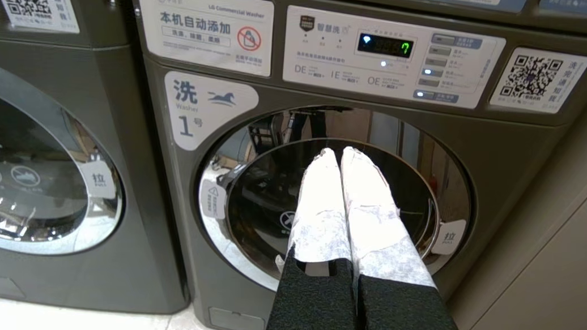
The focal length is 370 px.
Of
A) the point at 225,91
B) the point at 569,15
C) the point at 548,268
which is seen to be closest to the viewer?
the point at 569,15

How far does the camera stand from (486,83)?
50.2 centimetres

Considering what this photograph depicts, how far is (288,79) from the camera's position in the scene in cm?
54.0

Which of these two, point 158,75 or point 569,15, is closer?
point 569,15

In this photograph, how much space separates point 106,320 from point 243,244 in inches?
24.90

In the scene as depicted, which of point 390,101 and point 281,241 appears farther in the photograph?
point 281,241

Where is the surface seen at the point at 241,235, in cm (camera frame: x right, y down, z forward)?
(-11.1, 15.2, 79.6)

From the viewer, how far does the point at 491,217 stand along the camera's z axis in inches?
27.07

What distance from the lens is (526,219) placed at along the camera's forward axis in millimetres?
712

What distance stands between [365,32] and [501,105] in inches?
9.01

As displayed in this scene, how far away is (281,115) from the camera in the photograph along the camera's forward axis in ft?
1.93

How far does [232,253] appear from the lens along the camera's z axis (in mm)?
836

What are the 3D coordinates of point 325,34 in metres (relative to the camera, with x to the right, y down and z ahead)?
(0.042, -0.171, 0.487)

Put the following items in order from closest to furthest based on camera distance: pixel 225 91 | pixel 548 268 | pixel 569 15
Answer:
pixel 569 15
pixel 225 91
pixel 548 268

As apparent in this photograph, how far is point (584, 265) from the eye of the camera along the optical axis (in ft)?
2.30

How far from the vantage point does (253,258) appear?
83.5 centimetres

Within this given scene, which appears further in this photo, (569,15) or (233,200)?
(233,200)

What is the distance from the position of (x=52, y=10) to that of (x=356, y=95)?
456mm

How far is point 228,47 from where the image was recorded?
52.7cm

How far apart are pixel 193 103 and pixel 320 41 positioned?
23.1 cm

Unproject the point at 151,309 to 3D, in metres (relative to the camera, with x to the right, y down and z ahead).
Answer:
(-0.426, 0.435, 1.117)

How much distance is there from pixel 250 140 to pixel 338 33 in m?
0.24

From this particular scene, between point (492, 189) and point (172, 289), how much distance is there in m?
0.88
